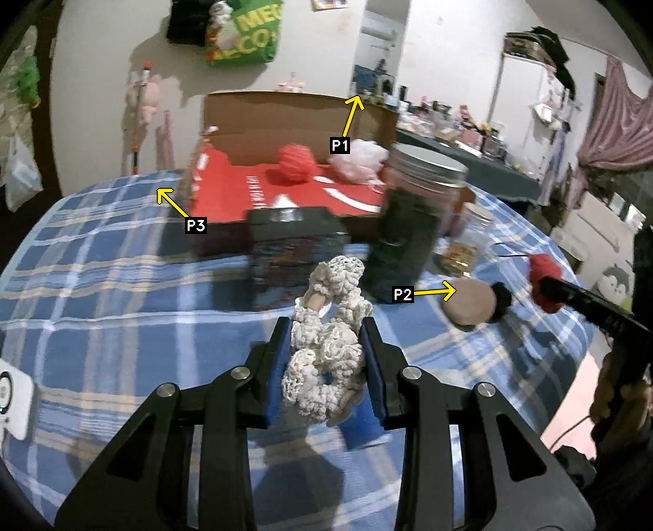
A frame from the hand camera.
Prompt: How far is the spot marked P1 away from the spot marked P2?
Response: 54.0 inches

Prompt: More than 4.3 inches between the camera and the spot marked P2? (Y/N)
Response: Y

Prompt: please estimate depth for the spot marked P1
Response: 47.5 inches

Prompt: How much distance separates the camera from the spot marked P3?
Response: 12.4 inches

